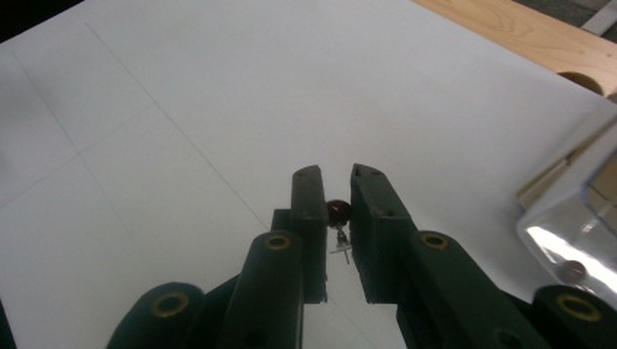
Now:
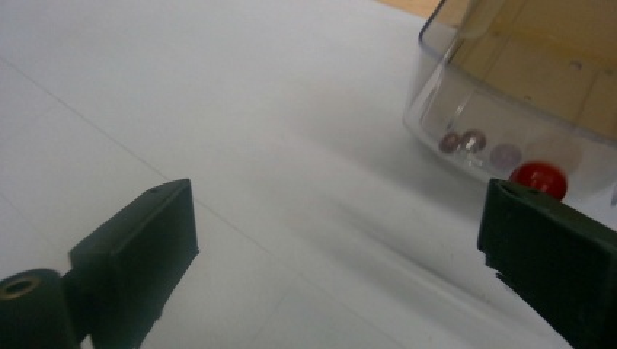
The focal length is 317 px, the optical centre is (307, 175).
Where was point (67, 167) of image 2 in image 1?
[156, 170]
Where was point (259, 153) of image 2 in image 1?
[336, 192]
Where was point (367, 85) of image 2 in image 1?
[460, 135]
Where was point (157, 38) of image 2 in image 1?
[250, 48]
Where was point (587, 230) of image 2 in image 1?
on the gripper
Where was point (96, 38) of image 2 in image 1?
[194, 40]
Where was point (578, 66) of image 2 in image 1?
out of view
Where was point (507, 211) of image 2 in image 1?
on the gripper
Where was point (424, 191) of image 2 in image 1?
[506, 270]
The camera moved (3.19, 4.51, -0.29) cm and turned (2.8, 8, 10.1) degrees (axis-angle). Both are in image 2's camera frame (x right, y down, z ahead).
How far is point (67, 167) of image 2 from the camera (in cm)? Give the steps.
In image 1: (156, 170)
Lens distortion: small
Corrected for the turn = (156, 170) rotated by (-2.8, -8, -10.1) degrees = (100, 219)
Parallax in y = 219 - 167 = 52 px
Pixels from centre = 219 - 175 = 44 px
Depth = (focal length * move down - pixels from centre * move ahead) / parallax = (317 * 4.51 - 44 * (-0.29)) / 52 = (1429.67 - (-12.76)) / 52 = 1442.43 / 52 = 27.7 cm
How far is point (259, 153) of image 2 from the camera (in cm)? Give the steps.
In image 1: (336, 192)
Lens distortion: small
Corrected for the turn = (336, 192) rotated by (-2.8, -8, -10.1) degrees = (296, 206)
Parallax in y = 206 - 153 = 53 px
Pixels from centre = 206 - 175 = 31 px
Depth = (focal length * move down - pixels from centre * move ahead) / parallax = (317 * 4.51 - 31 * (-0.29)) / 53 = (1429.67 - (-8.99)) / 53 = 1438.66 / 53 = 27.1 cm
